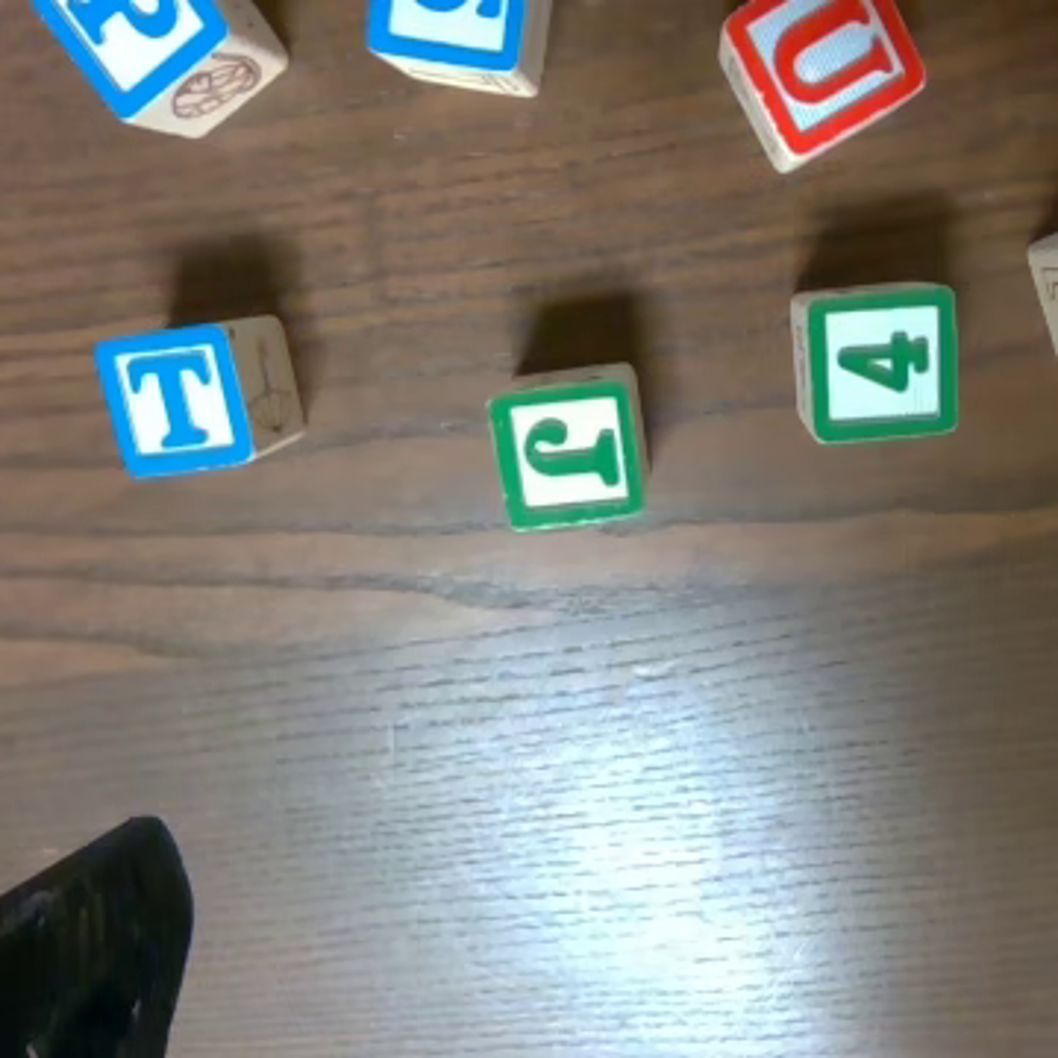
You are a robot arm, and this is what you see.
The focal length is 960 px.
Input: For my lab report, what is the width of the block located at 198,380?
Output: 0.039m
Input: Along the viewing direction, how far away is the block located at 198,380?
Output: 0.203m
